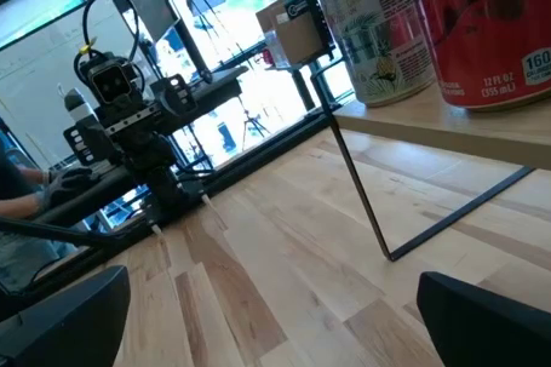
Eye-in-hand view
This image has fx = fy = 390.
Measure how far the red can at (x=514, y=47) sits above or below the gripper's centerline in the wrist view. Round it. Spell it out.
Up: seven centimetres

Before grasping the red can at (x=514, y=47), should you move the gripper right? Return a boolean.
True

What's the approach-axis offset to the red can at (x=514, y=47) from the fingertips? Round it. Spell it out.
Eight centimetres

